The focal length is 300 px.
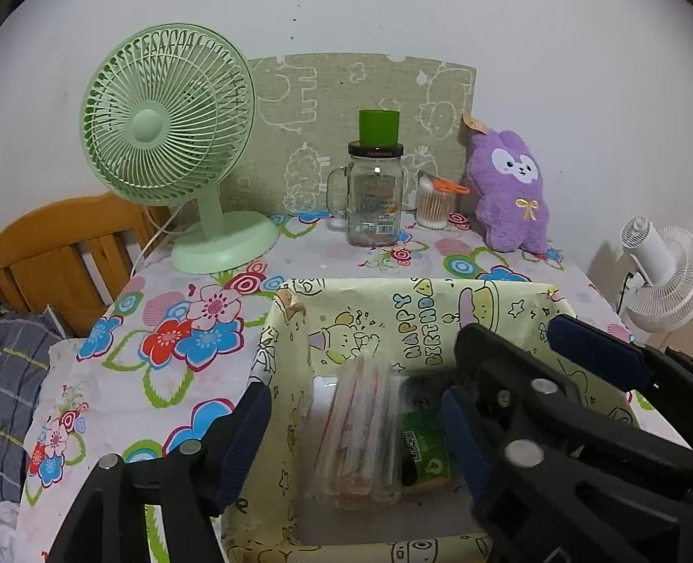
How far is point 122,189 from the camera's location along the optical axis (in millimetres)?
273

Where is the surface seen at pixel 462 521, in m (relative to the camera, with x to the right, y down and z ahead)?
(0.073, 0.148, 0.134)

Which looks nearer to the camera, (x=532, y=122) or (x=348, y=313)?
(x=348, y=313)

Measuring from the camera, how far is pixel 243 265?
0.39 m

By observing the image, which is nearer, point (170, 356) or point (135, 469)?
point (135, 469)

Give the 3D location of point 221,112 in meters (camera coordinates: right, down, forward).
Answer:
(-0.124, -0.170, 0.250)

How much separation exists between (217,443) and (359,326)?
13.2 centimetres

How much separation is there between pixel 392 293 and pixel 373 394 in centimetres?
6.3

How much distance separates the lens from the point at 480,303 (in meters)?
0.19

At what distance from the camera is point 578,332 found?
10.2cm

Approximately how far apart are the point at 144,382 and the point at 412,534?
26.0cm

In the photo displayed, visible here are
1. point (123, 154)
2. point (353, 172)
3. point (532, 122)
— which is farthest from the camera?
point (532, 122)

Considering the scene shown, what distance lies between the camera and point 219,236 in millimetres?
412

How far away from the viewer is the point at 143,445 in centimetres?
17.8

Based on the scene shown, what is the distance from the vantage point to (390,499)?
0.13 meters

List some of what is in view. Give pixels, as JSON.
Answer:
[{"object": "clear packet", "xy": [361, 432]}]

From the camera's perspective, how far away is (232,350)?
0.27m

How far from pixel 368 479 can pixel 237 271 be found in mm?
313
